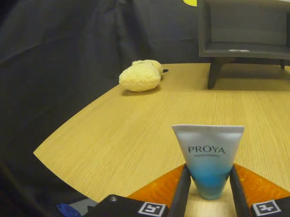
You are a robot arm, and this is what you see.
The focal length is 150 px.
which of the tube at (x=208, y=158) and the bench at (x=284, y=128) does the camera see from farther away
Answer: The bench
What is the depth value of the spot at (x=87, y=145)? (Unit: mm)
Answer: Approximately 328 mm
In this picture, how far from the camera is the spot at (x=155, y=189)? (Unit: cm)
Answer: Approximately 10.5 cm
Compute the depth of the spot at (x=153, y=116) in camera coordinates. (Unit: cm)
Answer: Approximately 35.9 cm
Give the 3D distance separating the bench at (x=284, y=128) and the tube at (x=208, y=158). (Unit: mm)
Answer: Approximately 223 mm
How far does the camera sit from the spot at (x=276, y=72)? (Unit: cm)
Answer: Approximately 40.5 cm
